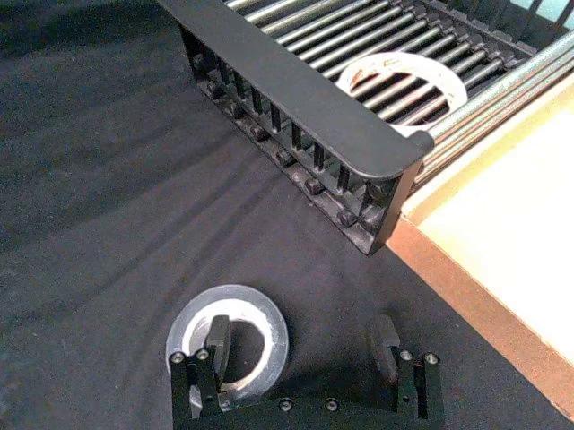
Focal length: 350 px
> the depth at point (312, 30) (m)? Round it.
0.33
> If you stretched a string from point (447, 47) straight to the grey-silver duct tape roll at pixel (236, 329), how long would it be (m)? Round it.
0.30
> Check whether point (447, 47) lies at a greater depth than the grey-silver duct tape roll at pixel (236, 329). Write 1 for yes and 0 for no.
1
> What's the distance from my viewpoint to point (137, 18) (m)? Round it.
0.38
